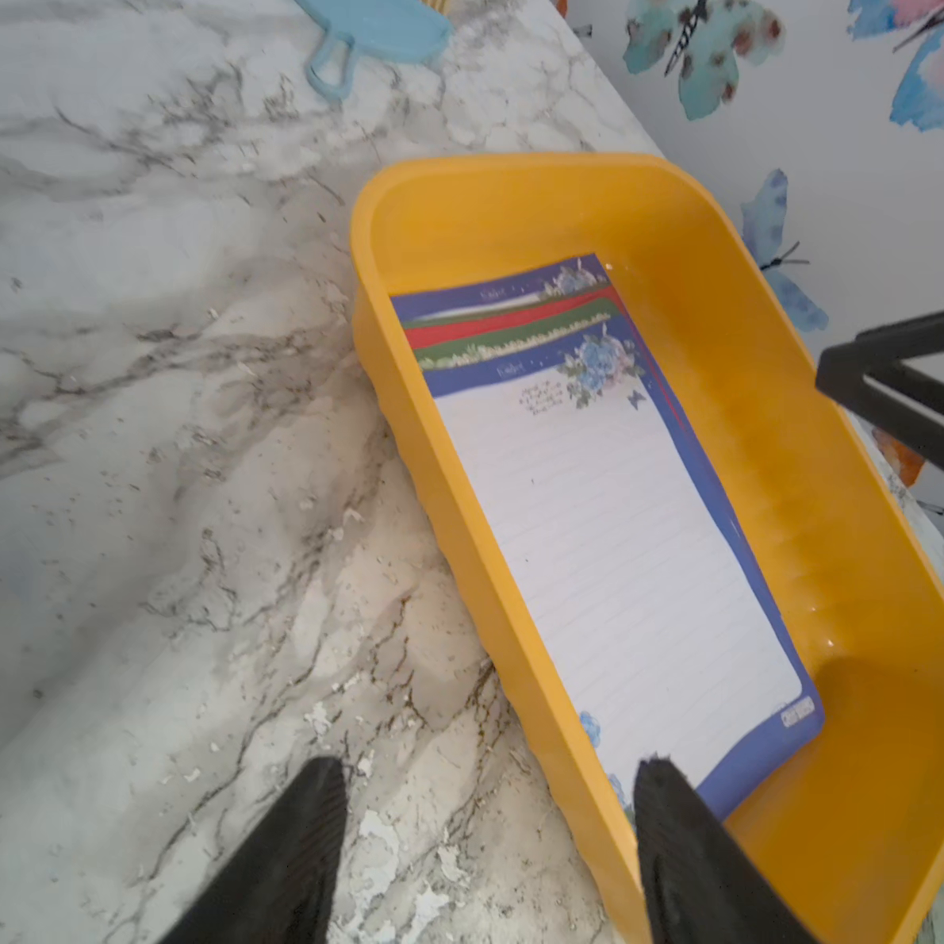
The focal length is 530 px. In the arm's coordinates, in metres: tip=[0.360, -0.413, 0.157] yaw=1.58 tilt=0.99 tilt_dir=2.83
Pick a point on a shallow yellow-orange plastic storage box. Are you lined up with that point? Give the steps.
Shallow yellow-orange plastic storage box: pixel (850, 830)
Spot straight below the gripper: (336, 764)
Error right in the picture ≈ 0.232 m
Error up in the picture ≈ -0.028 m
Picture right, in the arm's axes = (cos(yaw), sin(yaw)) = (cos(1.58), sin(1.58)) = (-0.009, 1.000)
Picture up, in the arm's axes = (-sin(yaw), cos(yaw)) = (-1.000, -0.009)
Move = error right · picture right + error up · picture up = 0.232 · (-0.009, 1.000) + (-0.028) · (-1.000, -0.009) = (0.026, 0.232) m
Goal = tip + move = (0.360, -0.413) + (0.026, 0.232) = (0.386, -0.181) m
Length of the move = √(0.026² + 0.232²) = 0.233 m
Lined up (within 0.02 m)? 0.233 ≥ 0.02, so no
